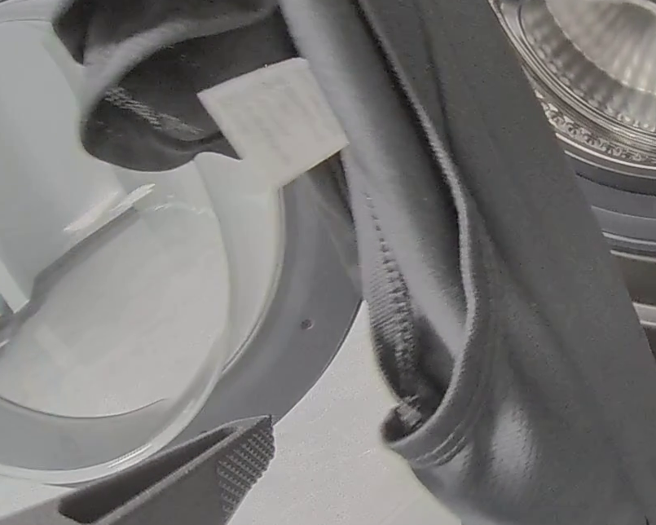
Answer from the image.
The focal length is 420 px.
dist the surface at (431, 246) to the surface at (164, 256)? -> 26.8 centimetres
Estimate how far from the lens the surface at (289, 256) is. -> 32.3 centimetres
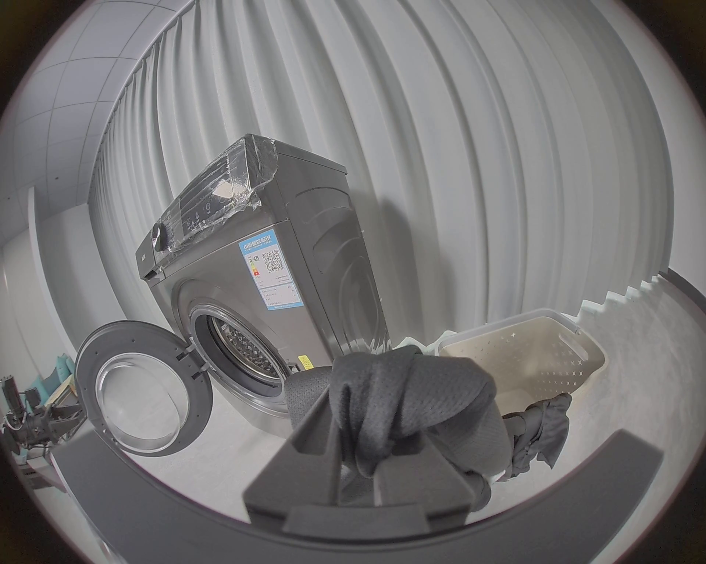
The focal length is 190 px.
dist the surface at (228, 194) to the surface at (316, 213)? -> 15.2 centimetres
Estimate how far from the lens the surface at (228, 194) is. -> 20.8 centimetres
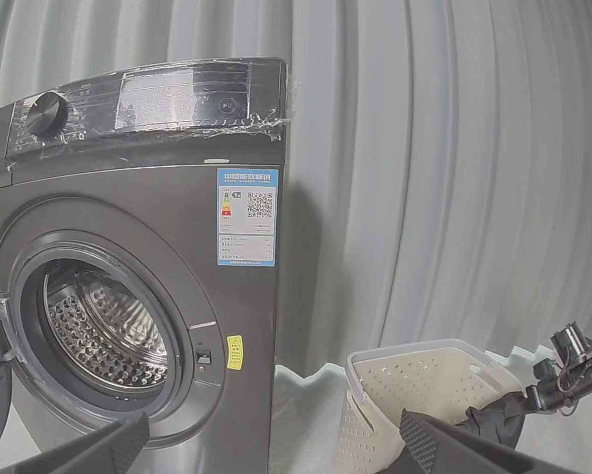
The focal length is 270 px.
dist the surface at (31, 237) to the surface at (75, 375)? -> 30.3 centimetres
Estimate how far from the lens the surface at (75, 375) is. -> 37.9 centimetres
